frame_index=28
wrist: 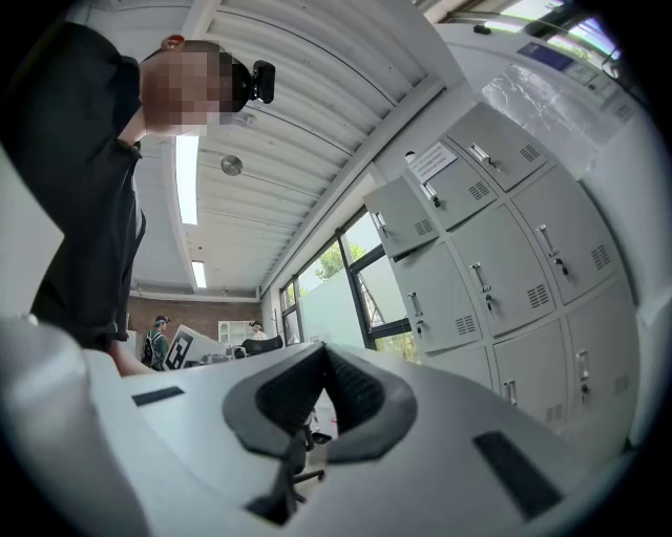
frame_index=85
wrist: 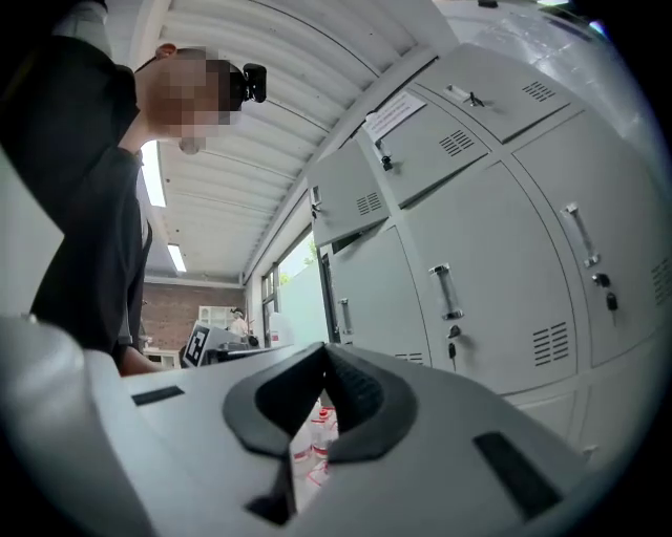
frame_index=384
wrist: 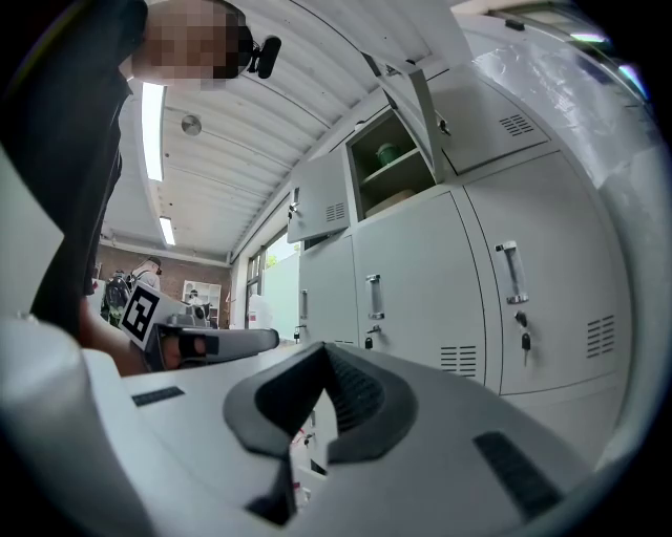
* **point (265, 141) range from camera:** 1.41 m
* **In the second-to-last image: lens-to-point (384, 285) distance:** 0.40 m
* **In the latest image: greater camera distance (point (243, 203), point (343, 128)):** point (243, 203)
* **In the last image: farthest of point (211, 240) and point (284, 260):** point (211, 240)
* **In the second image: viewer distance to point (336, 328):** 1.57 m
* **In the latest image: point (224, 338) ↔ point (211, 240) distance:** 4.32 m
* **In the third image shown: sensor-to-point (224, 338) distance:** 0.14 m
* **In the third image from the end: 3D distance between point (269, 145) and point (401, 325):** 2.26 m
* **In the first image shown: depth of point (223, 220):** 2.03 m
